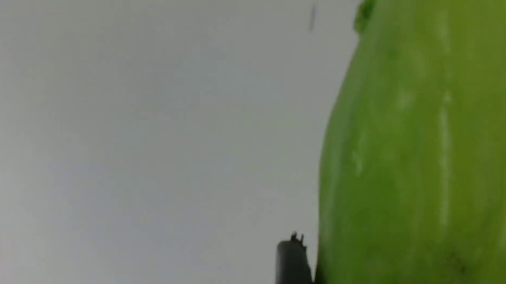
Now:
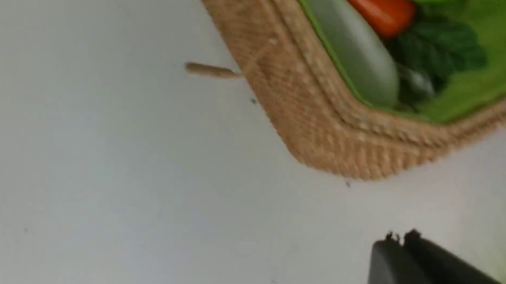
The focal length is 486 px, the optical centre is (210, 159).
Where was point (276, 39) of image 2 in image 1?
out of view
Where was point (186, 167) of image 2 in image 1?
out of view
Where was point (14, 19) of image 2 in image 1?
out of view
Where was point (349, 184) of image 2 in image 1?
out of view
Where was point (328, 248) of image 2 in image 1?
out of view
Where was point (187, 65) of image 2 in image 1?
out of view
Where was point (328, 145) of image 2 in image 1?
out of view
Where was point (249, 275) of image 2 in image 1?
out of view
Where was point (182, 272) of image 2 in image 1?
out of view
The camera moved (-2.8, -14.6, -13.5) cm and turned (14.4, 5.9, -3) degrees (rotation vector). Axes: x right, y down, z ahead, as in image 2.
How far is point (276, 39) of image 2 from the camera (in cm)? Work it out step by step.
Match in image 1: out of view, so can't triangulate
Depth by eye ≈ 28.9 cm
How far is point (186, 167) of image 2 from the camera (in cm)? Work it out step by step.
Match in image 1: out of view, so can't triangulate
Depth by eye ≈ 39.0 cm
